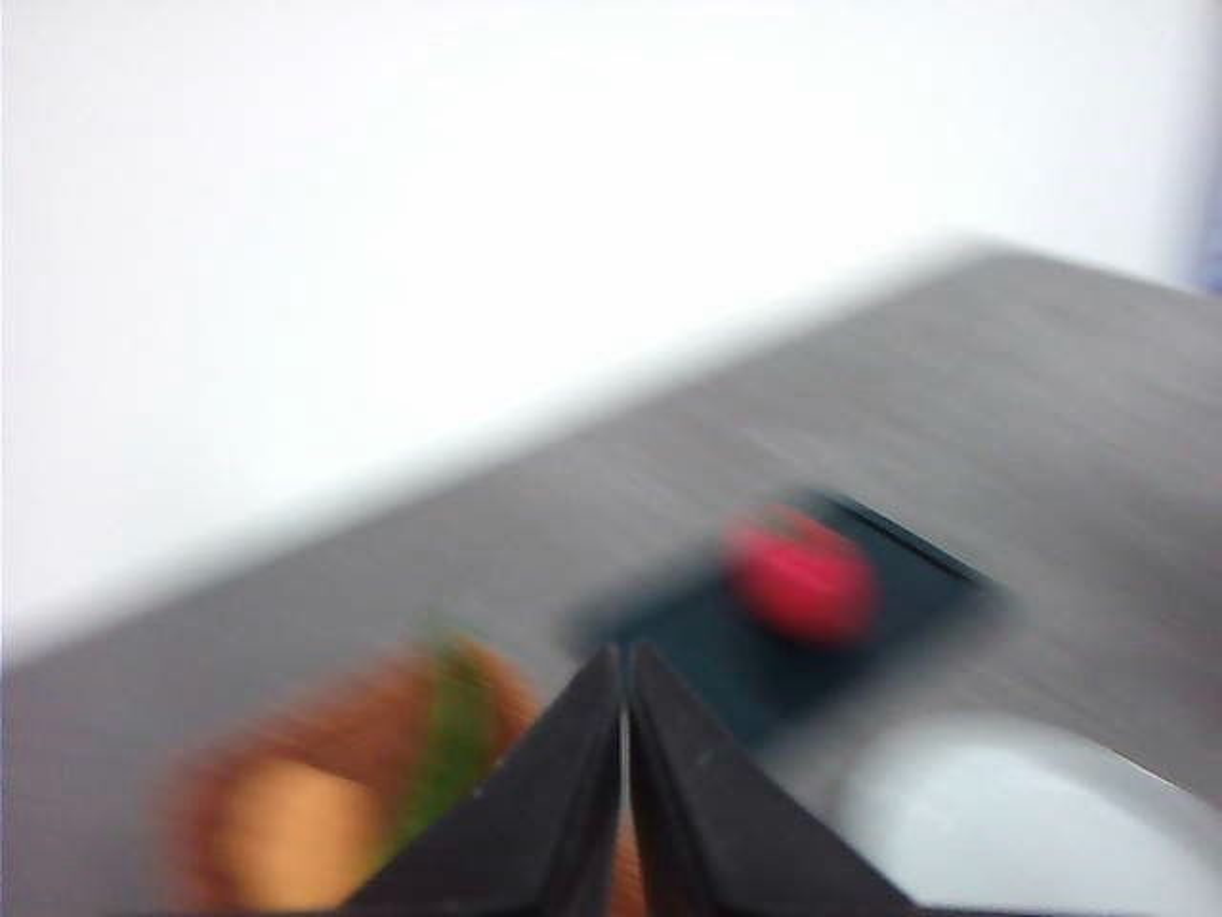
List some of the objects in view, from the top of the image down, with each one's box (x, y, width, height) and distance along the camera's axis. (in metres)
black tray: [573, 491, 416, 254], 0.556 m
red tomato: [727, 510, 149, 134], 0.563 m
brown bowl: [168, 638, 477, 279], 0.515 m
green cucumber: [382, 642, 113, 220], 0.484 m
white plate: [834, 716, 388, 201], 0.461 m

